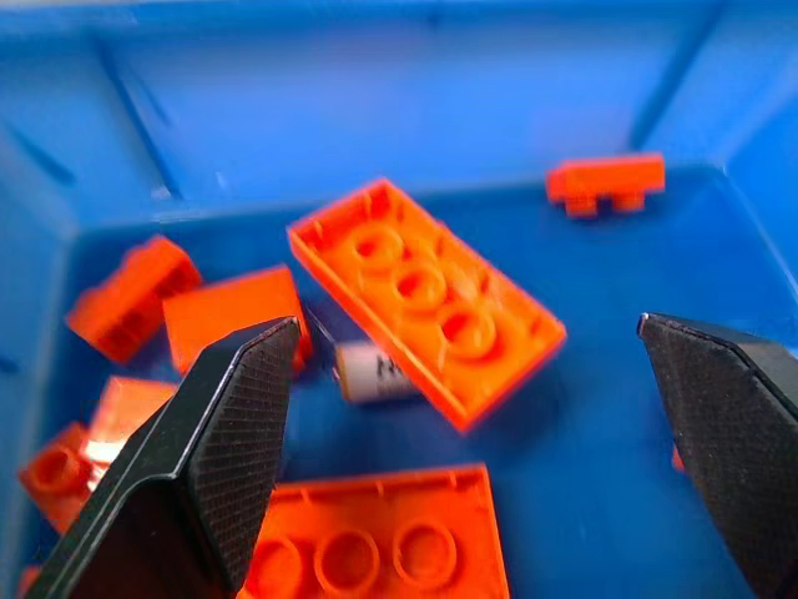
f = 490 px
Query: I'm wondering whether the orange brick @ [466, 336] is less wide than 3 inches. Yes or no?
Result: Yes.
